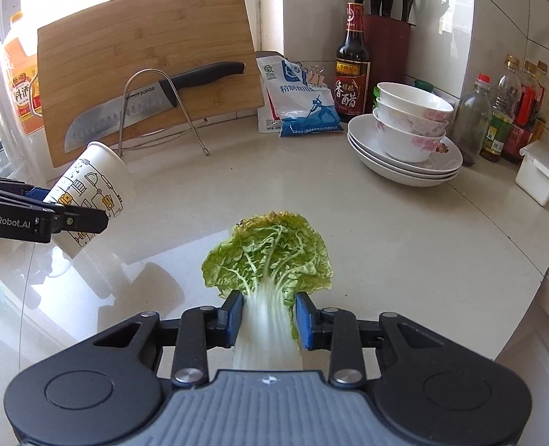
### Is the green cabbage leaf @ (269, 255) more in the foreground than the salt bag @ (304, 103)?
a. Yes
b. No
a

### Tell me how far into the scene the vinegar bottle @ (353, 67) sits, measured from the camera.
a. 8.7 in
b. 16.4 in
b

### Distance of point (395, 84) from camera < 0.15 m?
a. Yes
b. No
b

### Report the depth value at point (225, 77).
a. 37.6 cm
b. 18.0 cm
a

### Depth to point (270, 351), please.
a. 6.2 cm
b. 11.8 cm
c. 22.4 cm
b

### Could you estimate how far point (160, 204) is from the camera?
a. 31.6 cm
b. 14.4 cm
a

